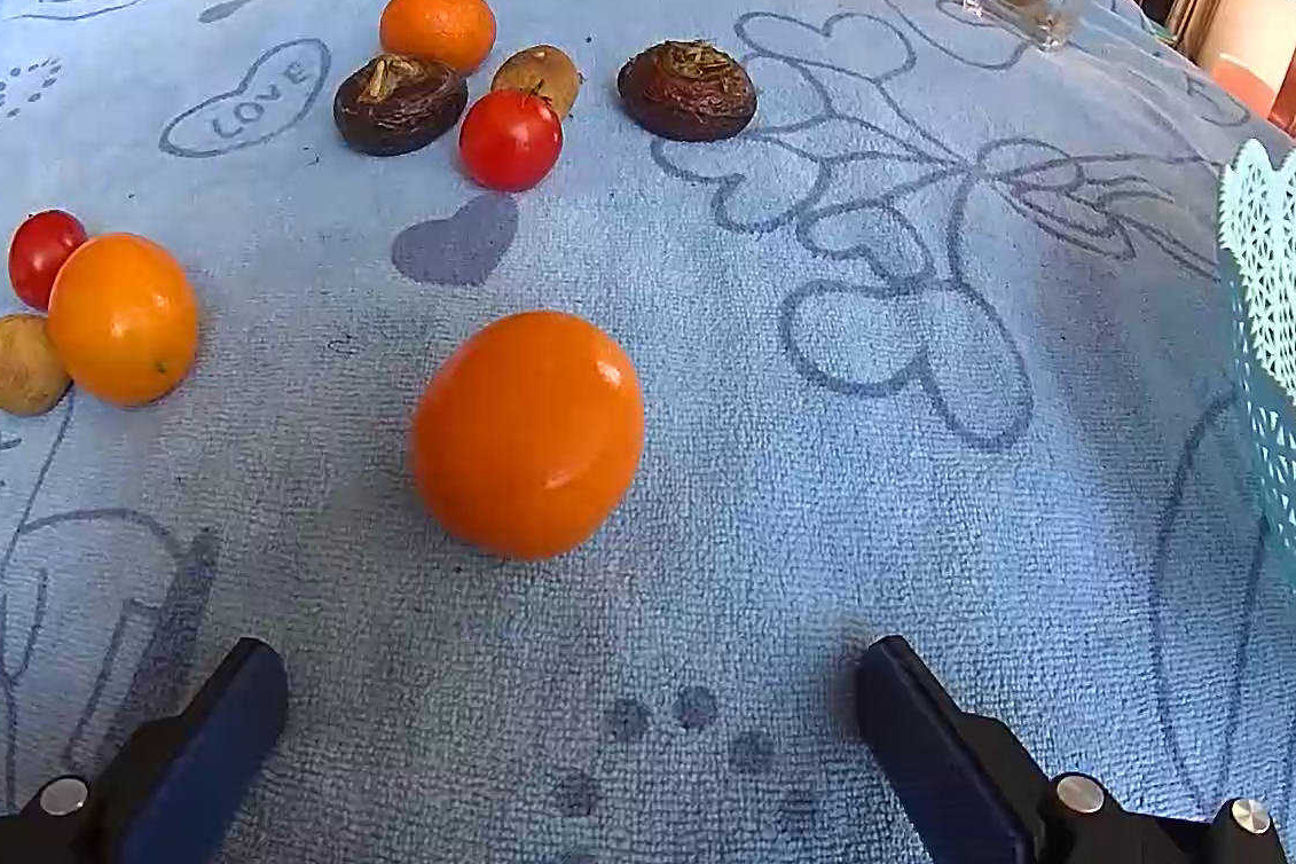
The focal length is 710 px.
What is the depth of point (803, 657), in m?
0.109
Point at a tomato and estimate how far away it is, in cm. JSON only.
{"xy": [510, 141], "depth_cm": 16.6}
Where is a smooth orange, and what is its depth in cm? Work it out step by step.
Pixel: (528, 426)
Endpoints: (453, 533), (607, 335)
Apparent size = sqrt((607 - 453)^2 + (533 - 335)^2) = 251 px
Physical size: about 4.0 cm
Distance from the camera = focal length * physical size / apparent size = 710 * 4.0 / 251 = 11.3 cm
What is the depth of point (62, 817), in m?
0.056
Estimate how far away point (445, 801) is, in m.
0.097
